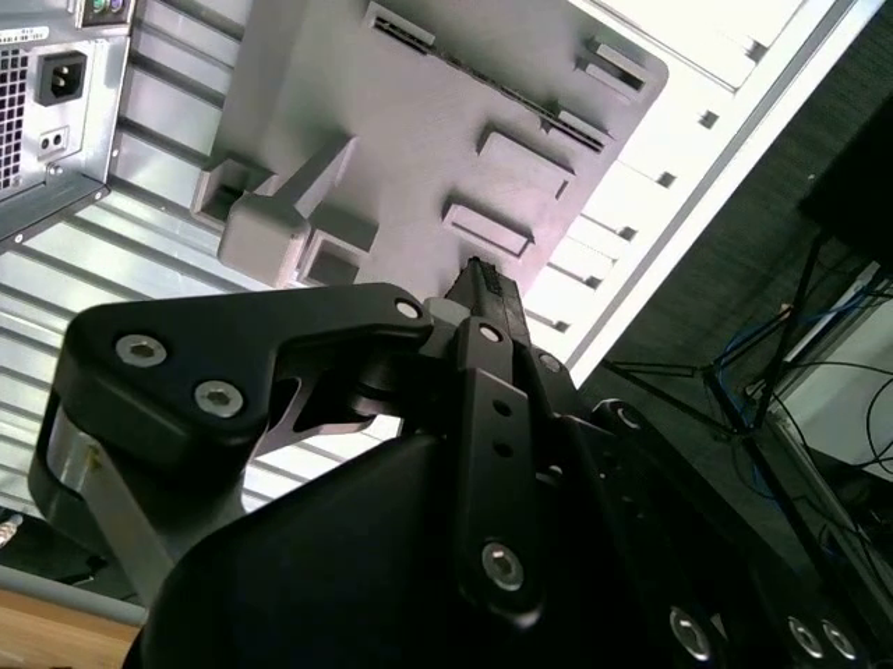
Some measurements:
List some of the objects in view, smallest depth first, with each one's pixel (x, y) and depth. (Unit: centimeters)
- metal power supply: [63, 62]; 27.5 cm
- gray plastic panel: [484, 128]; 31.9 cm

